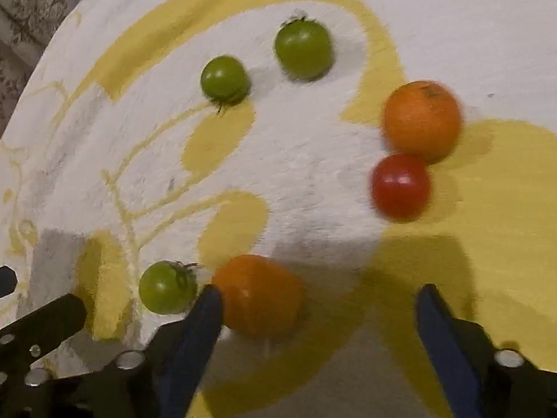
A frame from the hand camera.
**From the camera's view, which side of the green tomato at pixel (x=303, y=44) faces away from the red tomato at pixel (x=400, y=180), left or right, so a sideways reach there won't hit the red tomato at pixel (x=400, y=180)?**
left

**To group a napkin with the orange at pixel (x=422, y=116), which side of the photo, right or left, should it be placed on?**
right

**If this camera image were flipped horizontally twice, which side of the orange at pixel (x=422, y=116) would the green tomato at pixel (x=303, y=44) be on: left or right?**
left

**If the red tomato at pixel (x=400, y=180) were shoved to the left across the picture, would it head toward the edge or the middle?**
the middle

